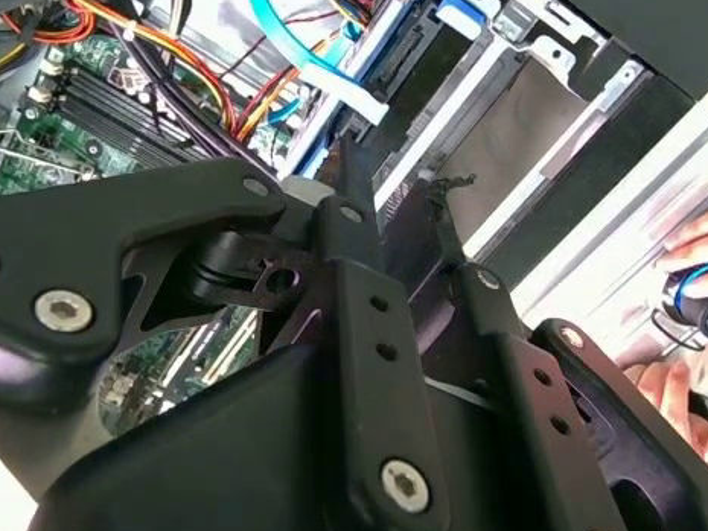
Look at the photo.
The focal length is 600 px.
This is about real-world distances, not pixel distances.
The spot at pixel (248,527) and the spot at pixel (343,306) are 1.4 inches apart.
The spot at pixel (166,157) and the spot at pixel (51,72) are 3.3 inches apart.
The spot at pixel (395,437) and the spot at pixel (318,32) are 13.2 inches apart.
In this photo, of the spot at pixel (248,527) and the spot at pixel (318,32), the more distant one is the spot at pixel (318,32).
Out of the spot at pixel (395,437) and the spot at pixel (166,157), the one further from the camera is the spot at pixel (166,157).
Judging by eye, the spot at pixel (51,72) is 13.6 inches from the camera.
